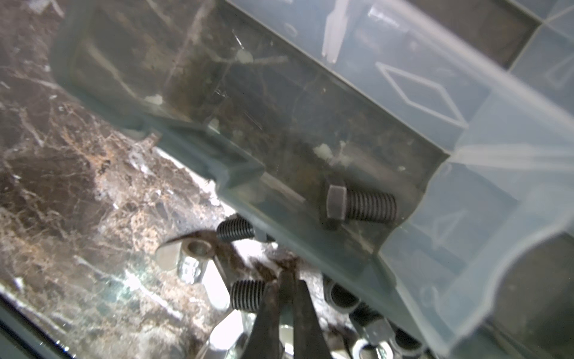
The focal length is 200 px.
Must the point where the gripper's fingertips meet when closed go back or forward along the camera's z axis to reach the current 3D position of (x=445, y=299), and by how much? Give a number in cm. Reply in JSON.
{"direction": "back", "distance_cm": 3.3}

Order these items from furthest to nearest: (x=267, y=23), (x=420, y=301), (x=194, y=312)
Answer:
(x=194, y=312) → (x=267, y=23) → (x=420, y=301)

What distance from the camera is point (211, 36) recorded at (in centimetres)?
10.8

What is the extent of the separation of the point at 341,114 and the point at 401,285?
7.6 centimetres

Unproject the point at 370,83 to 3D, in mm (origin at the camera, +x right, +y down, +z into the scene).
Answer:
(35, -37, 85)

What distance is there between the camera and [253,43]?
10.6 cm

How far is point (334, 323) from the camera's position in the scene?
12.0 centimetres

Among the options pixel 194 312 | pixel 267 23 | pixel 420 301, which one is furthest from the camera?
pixel 194 312

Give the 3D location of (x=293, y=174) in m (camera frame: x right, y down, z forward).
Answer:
(0.004, -0.001, 0.112)

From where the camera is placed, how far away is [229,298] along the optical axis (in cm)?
10.9

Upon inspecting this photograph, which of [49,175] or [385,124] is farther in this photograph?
[49,175]

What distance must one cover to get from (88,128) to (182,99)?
2.56 inches

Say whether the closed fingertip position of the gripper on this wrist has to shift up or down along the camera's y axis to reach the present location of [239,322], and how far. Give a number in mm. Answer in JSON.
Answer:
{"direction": "down", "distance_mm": 23}

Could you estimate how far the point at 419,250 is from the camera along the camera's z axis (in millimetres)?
82

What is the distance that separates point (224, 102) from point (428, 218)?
11.4 centimetres

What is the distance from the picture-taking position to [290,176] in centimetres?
11.2

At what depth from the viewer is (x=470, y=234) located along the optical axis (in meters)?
0.07

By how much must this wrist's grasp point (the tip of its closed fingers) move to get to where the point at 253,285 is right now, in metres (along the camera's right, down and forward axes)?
(-0.016, 0.002, 0.010)

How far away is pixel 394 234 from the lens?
0.10 metres

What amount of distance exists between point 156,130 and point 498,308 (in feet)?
0.60

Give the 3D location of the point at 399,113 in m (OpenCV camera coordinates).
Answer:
(0.052, -0.027, 0.093)

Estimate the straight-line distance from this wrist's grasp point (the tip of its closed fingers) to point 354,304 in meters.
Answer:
0.04

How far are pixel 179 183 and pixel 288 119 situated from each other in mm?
74

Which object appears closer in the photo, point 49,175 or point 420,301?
point 420,301

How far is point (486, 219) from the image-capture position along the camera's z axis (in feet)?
0.21

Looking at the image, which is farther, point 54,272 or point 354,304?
point 54,272

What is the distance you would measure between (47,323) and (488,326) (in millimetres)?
285
